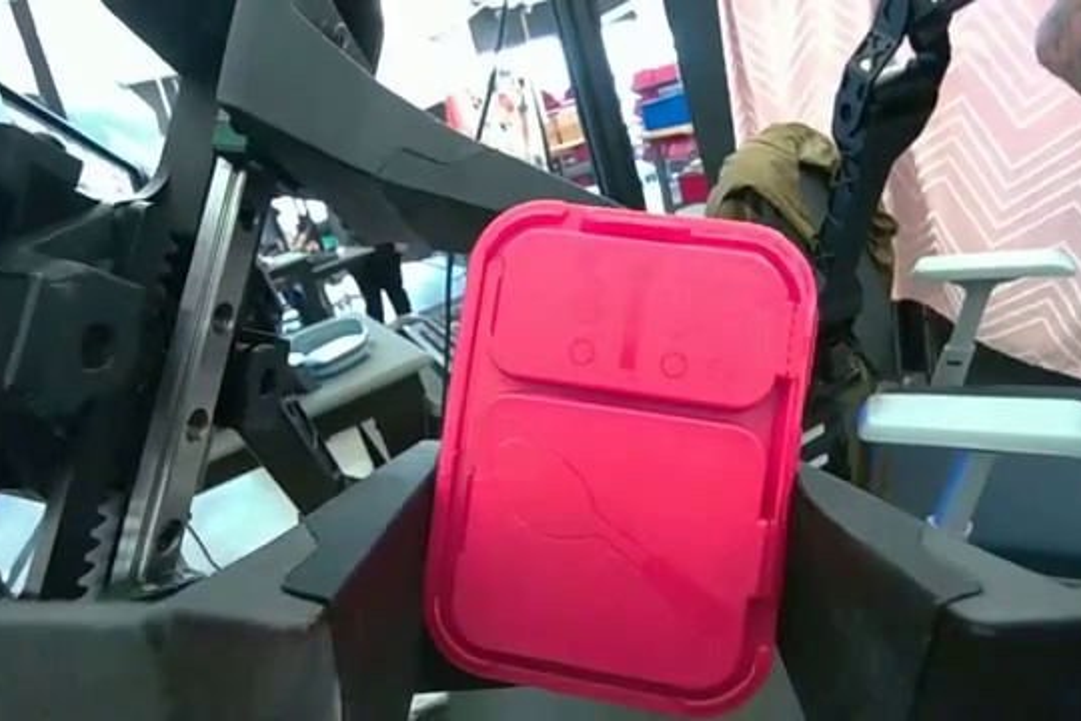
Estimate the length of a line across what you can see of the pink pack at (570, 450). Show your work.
Real size ~ 4.7 cm
Opposite edges: (445, 434), (792, 479)
Size in pixels = sqrt((792 - 445)**2 + (479 - 434)**2) = 350 px
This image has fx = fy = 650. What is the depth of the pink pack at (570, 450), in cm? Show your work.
Distance from the camera = focal length * real size / size in pixels = 650 * 4.7 / 350 = 8.7 cm
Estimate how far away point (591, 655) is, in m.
0.08
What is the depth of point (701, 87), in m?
2.46
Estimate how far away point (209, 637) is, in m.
0.04
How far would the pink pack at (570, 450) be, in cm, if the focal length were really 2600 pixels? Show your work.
Distance from the camera = focal length * real size / size in pixels = 2600 * 4.7 / 350 = 34.9 cm
